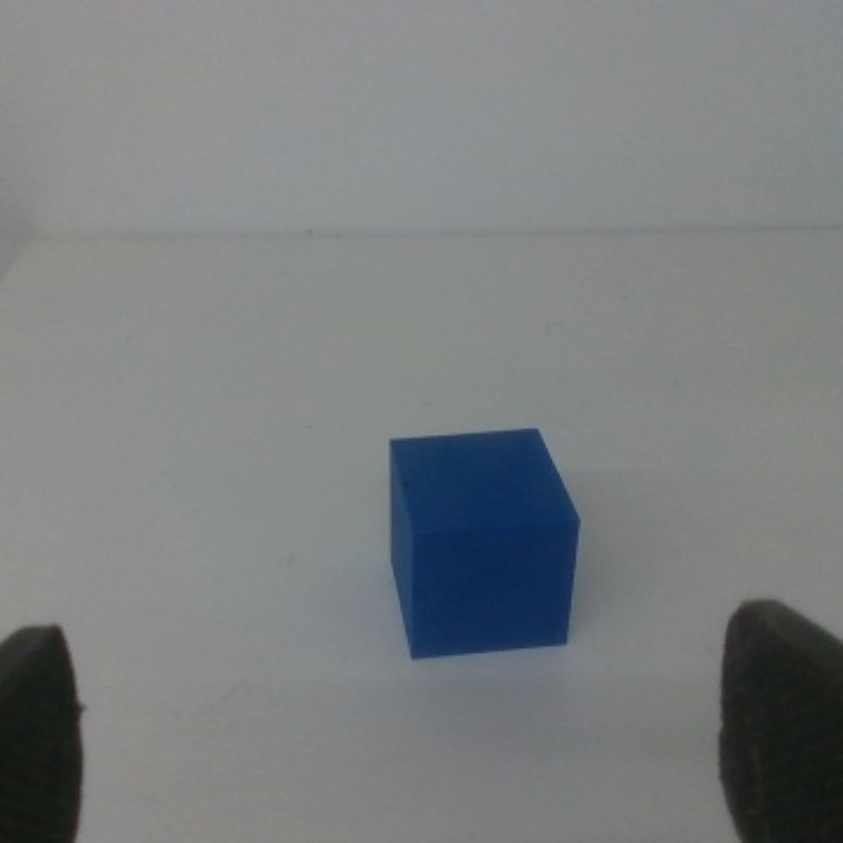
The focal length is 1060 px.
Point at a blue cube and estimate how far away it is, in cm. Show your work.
Position in the image: (481, 504)
Edge pixels: (477, 433), (494, 650)
Span in the image = √((494 − 477)² + (650 − 433)²) = 218 px
Real span ≈ 6.9 cm
Distance from the camera = focal length × real span ÷ span in the image = 1060 × 6.9 ÷ 218 = 33.6 cm
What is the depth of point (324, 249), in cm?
63.0
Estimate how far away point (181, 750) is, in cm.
30.8
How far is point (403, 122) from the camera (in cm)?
60.5
